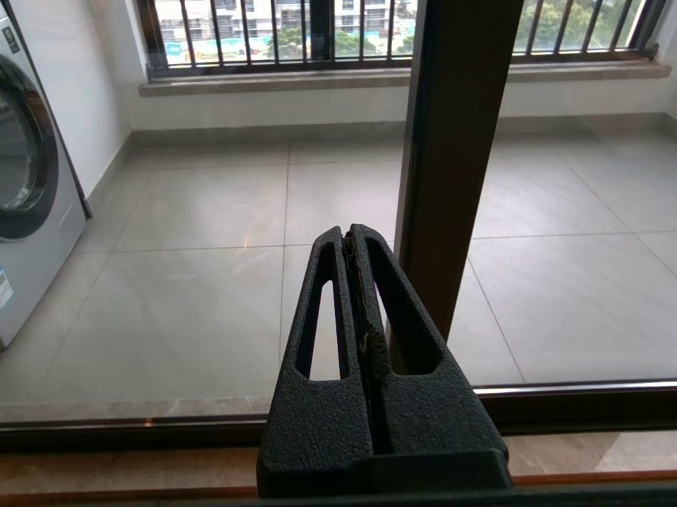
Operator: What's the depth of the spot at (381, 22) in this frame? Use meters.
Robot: 2.02
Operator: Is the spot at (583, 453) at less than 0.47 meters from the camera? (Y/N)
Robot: N.
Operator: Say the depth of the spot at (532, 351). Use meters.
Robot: 1.25
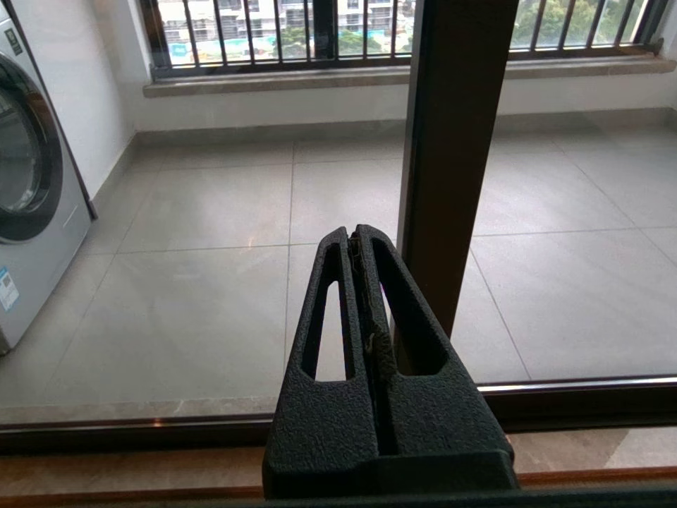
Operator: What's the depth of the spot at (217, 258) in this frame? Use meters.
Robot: 1.52
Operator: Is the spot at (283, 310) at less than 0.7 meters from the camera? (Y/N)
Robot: N.
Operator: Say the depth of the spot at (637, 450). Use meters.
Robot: 0.90
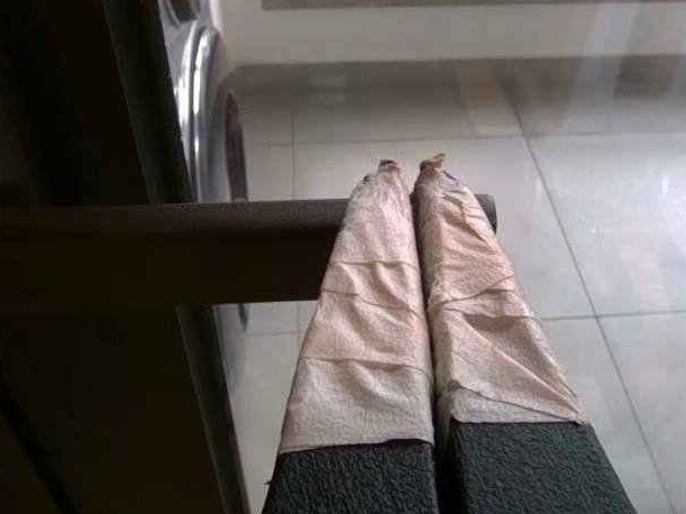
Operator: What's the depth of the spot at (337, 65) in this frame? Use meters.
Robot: 2.01
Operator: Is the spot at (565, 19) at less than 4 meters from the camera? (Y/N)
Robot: Y.
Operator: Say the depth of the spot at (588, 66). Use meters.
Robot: 2.01
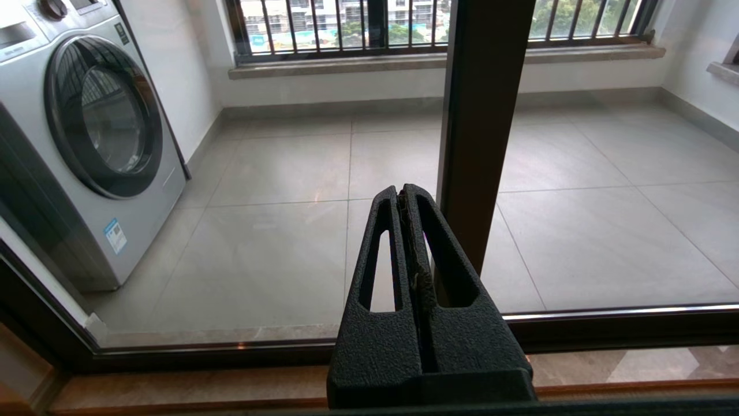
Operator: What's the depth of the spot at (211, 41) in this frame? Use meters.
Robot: 1.95
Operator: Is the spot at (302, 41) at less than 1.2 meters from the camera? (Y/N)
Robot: N.
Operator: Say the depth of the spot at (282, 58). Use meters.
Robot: 2.18
